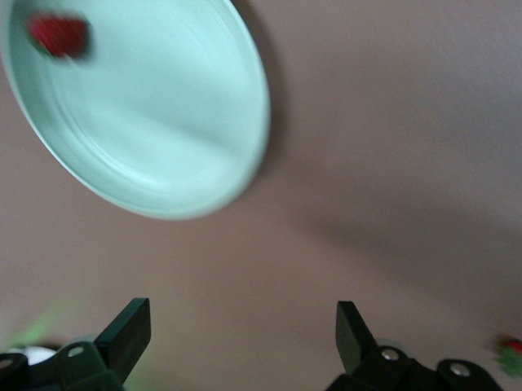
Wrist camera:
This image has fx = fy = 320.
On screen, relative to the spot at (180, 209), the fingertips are lower.
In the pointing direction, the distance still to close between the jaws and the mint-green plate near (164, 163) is 5 in.
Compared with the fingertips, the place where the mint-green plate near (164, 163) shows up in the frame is higher.
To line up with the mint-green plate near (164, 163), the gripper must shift left.
